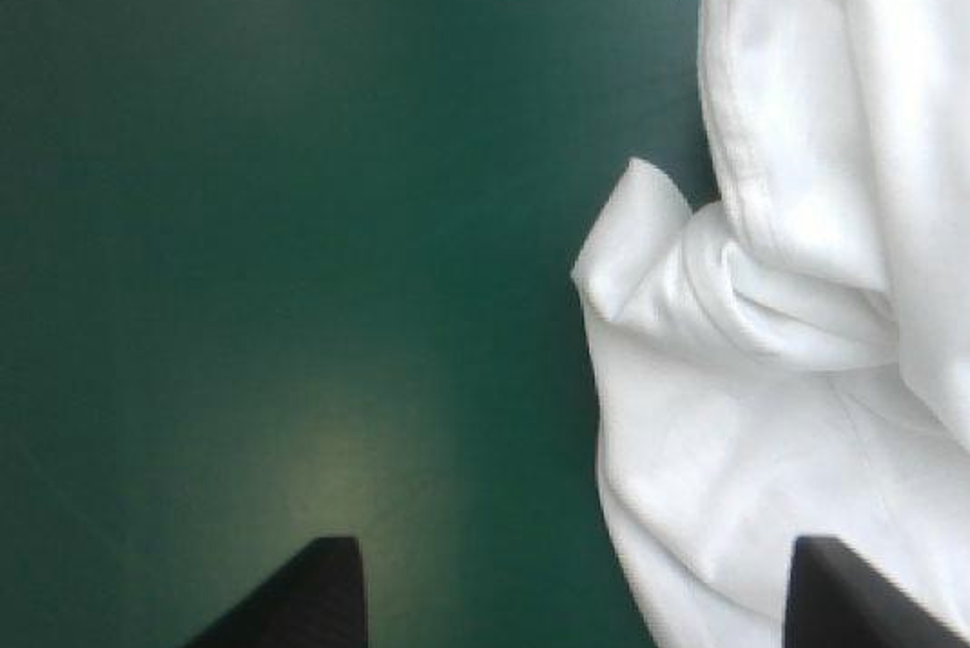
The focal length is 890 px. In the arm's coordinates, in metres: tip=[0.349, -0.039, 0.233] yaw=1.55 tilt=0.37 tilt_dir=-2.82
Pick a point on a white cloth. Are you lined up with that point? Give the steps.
White cloth: at (956, 400)
Going straight down, the gripper lands at: (640, 465)
Offset right in the image ≈ 0.081 m
Offset up in the image ≈ 0.018 m
Image right, in the arm's axes = (cos(yaw), sin(yaw)) = (cos(1.55), sin(1.55)) = (0.021, 1.000)
Image up, in the arm's axes = (-sin(yaw), cos(yaw)) = (-1.000, 0.021)
Move = offset right × image right + offset up × image up = 0.081 × (0.021, 1.000) + 0.018 × (-1.000, 0.021) = (-0.016, 0.081) m
New position = tip + move = (0.349, -0.039) + (-0.016, 0.081) = (0.333, 0.042) m
Distance to move = √((-0.016)² + 0.081²) = 0.083 m
Lined up (within 0.02 m)? 0.083 ≥ 0.02, so no
